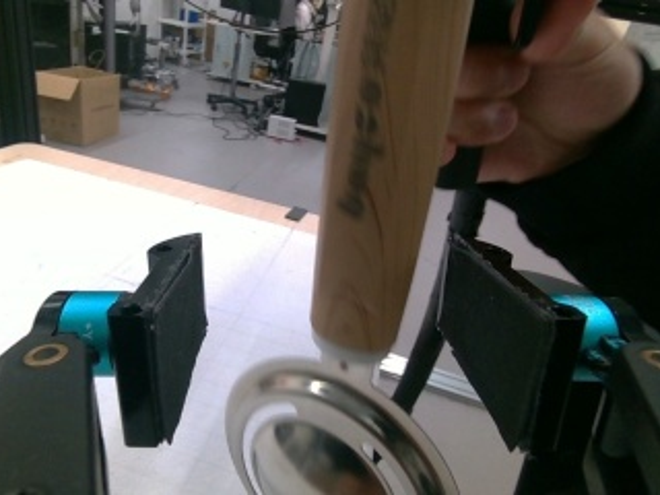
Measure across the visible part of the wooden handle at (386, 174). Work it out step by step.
Actual span ≈ 1.8 cm
Endpoints: (327, 168), (434, 179)
Span in the image = sqrt((434 - 327)^2 + (179 - 168)^2) = 108 px
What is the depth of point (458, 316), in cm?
9.8
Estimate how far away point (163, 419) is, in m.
0.080
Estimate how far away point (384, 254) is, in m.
0.078
